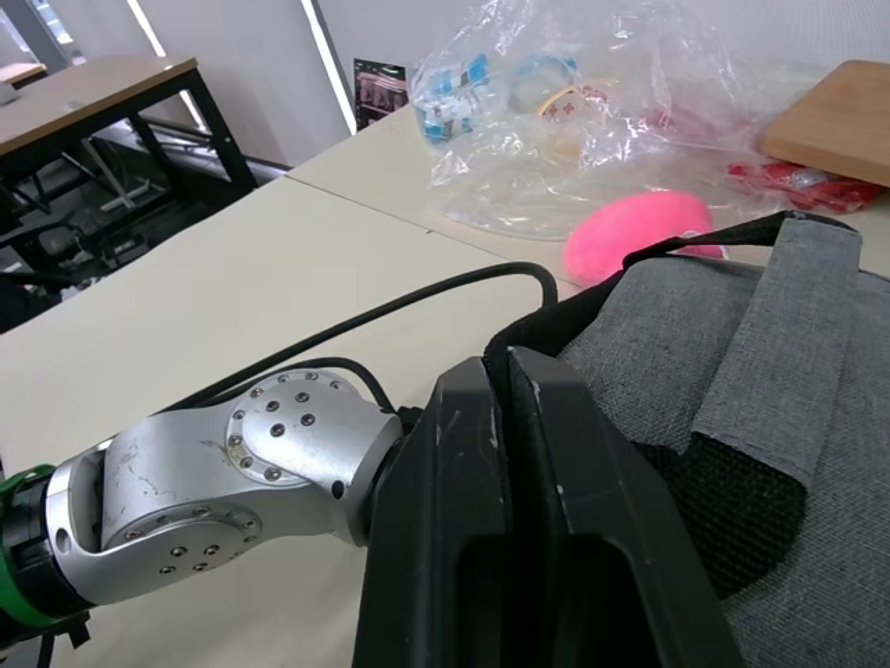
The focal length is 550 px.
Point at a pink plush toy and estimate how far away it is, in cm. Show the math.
Pixel: (632, 223)
Edges: (565, 261), (698, 199)
Span in pixels = sqrt((698 - 565)**2 + (261 - 199)**2) = 147 px
Physical span ~ 9.6 cm
Depth = focal length * physical span / span in pixels = 550 * 9.6 / 147 = 35.9 cm
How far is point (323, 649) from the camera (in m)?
0.251
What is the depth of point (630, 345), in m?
0.112
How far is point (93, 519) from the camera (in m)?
0.202
